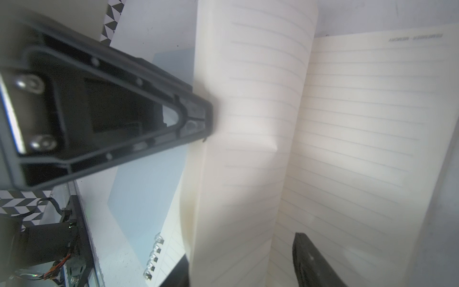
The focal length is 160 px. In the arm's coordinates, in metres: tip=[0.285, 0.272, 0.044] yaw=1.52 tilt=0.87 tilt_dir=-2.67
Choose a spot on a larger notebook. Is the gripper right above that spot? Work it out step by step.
Larger notebook: at (321, 157)
Going straight down, the gripper lands at: (261, 228)
Offset right in the picture ≈ 0.045 m
Offset up in the picture ≈ 0.046 m
Picture right, in the arm's axes = (cos(yaw), sin(yaw)) = (cos(1.52), sin(1.52)) = (0.051, 0.999)
Picture up, in the arm's axes = (-sin(yaw), cos(yaw)) = (-0.999, 0.051)
Move = offset right × picture right + offset up × picture up = 0.045 × (0.051, 0.999) + 0.046 × (-0.999, 0.051) = (-0.044, 0.047) m
New position = tip + move = (0.285, 0.272) + (-0.044, 0.047) = (0.241, 0.319) m
Length of the move = √((-0.044)² + 0.047²) = 0.064 m
Lined up (within 0.02 m)? 0.064 ≥ 0.02, so no
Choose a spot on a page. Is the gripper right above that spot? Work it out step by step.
Page: at (380, 107)
Going straight down, the gripper lands at: (261, 228)
Offset right in the picture ≈ 0.079 m
Offset up in the picture ≈ 0.071 m
Picture right, in the arm's axes = (cos(yaw), sin(yaw)) = (cos(1.52), sin(1.52)) = (0.051, 0.999)
Picture up, in the arm's axes = (-sin(yaw), cos(yaw)) = (-0.999, 0.051)
Move = offset right × picture right + offset up × picture up = 0.079 × (0.051, 0.999) + 0.071 × (-0.999, 0.051) = (-0.067, 0.083) m
New position = tip + move = (0.285, 0.272) + (-0.067, 0.083) = (0.218, 0.355) m
Length of the move = √((-0.067)² + 0.083²) = 0.107 m
Lined up (within 0.02 m)? 0.107 ≥ 0.02, so no
